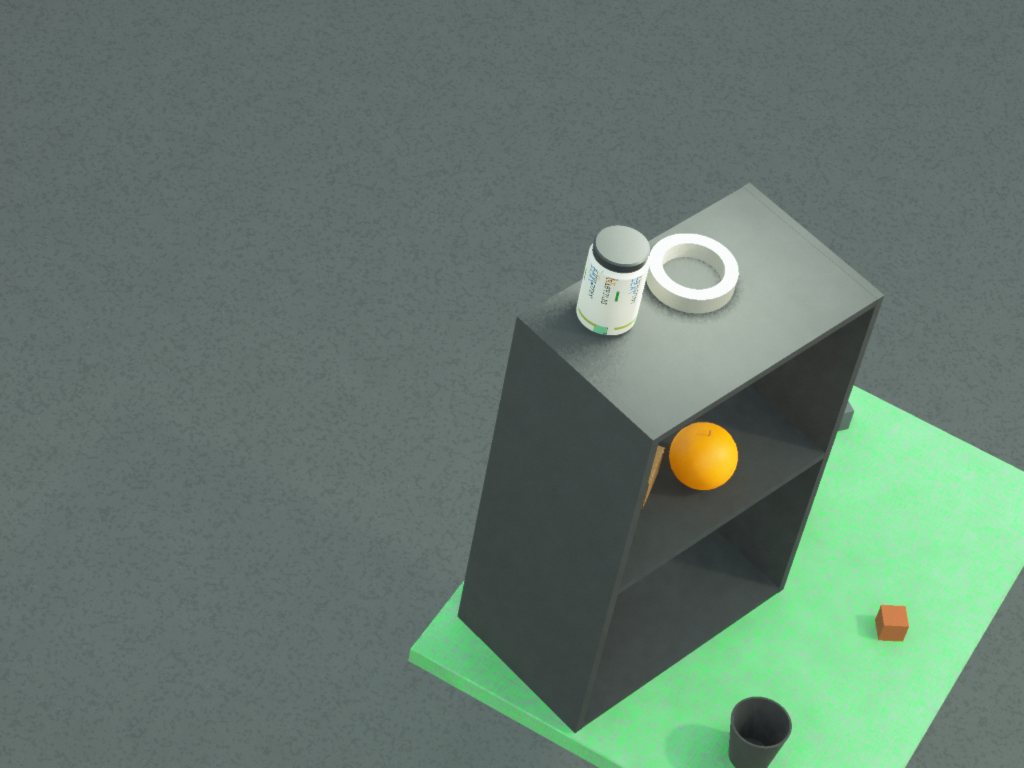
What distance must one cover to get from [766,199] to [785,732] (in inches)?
26.55

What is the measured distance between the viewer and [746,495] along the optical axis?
3.393 m

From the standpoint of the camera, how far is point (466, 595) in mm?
3536

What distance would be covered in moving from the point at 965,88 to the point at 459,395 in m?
1.457

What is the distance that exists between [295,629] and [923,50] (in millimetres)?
2085

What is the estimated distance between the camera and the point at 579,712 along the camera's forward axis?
11.319 ft

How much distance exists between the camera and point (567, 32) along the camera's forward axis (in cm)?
576.3

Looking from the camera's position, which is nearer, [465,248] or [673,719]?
[673,719]

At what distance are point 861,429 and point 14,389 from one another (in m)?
1.728

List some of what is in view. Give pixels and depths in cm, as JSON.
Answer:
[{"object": "block", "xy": [892, 623], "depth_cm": 362.5}]

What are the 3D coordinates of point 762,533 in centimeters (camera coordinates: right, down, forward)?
(33.3, 19.9, 364.1)

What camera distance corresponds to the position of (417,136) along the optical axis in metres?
5.493

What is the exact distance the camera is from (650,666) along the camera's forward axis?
3.554m

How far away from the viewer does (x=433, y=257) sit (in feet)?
17.311

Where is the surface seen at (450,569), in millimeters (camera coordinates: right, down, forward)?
(-107, 324, 4782)

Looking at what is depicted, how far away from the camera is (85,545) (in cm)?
471.1

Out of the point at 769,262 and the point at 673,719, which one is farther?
the point at 673,719

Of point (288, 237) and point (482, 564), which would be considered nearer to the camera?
point (482, 564)
